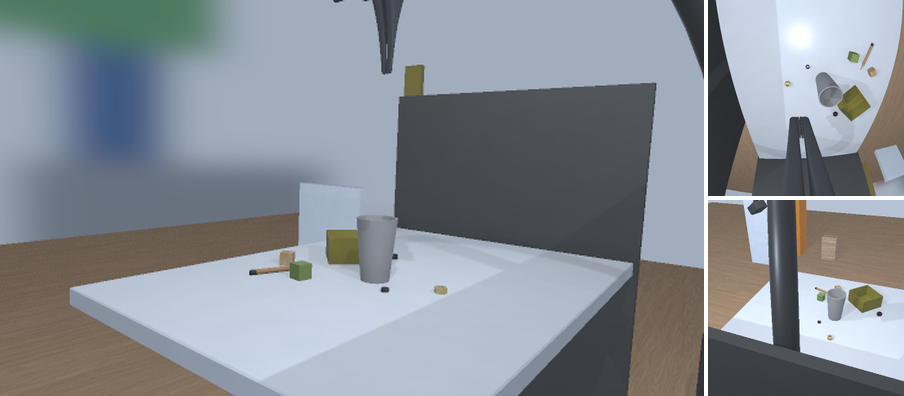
### Okay, the spot at pixel [833, 109] versus the nut at [787, 85]: which one's closer to the camera?
The nut at [787, 85] is in front.

### When you look at this photo, can you tell me which of the two, the bin at [854, 105] or the cup at [829, 93], is positioned farther away from the camera that took it?
I'd go with the bin.

### When you look at this picture and think about how far things are from the camera, which would you say is nearer, the spot at pixel [850, 113] or the block at [853, 57]?
The block at [853, 57] is the nearer one.

### How far back from the lens is the cube at [872, 71] (cm)?
It's 45.5 cm away.

### Is the spot at pixel [876, 151] in front of the pen at [867, 55], as seen from the camera?
No

### i need the depth for the spot at pixel [875, 6]
[cm]
It's roughly 34.0 cm from the lens.

### whether the spot at pixel [713, 195] is farther from the viewer than the spot at pixel [750, 38]
Yes

### In this picture, how far from the camera is the spot at pixel [811, 75] (cm)?
46.7 cm, roughly.

